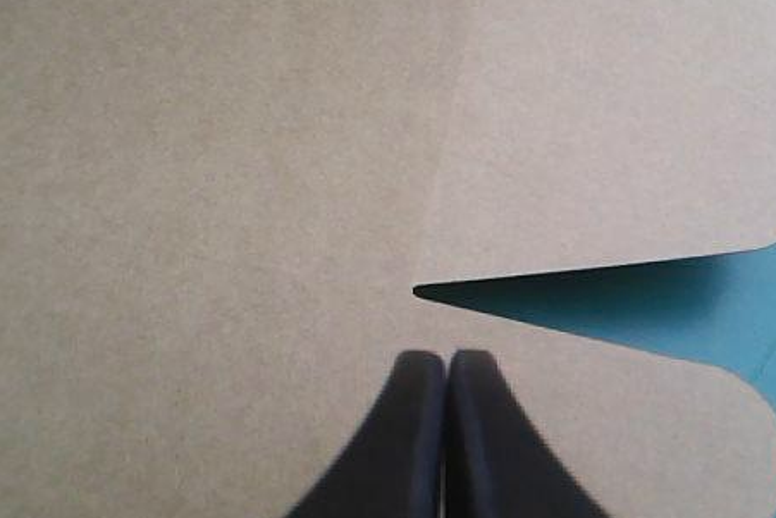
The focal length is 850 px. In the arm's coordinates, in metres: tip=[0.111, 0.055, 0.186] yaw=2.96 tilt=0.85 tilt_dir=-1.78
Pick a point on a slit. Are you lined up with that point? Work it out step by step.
Slit: pixel (575, 283)
Where the gripper would land if lowered straight down: (424, 507)
Offset right in the picture ≈ 0.042 m
Offset up in the picture ≈ 0.061 m
Picture right, in the arm's axes = (cos(yaw), sin(yaw)) = (cos(2.96), sin(2.96)) = (-0.984, 0.181)
Picture up, in the arm's axes = (-sin(yaw), cos(yaw)) = (-0.181, -0.984)
Move = offset right × picture right + offset up × picture up = 0.042 × (-0.984, 0.181) + 0.061 × (-0.181, -0.984) = (-0.052, -0.052) m
Goal = tip + move = (0.111, 0.055) + (-0.052, -0.052) = (0.059, 0.003) m
Length of the move = √((-0.052)² + (-0.052)²) = 0.074 m
Lined up (within 0.02 m)? 0.074 ≥ 0.02, so no
